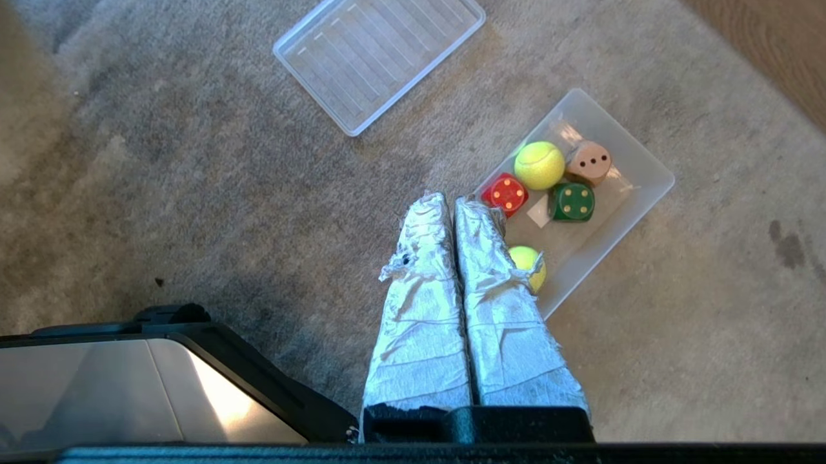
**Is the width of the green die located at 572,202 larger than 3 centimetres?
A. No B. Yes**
B. Yes

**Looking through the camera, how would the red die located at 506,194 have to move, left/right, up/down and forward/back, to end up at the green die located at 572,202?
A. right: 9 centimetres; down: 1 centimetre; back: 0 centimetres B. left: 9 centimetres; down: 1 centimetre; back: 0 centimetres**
A. right: 9 centimetres; down: 1 centimetre; back: 0 centimetres

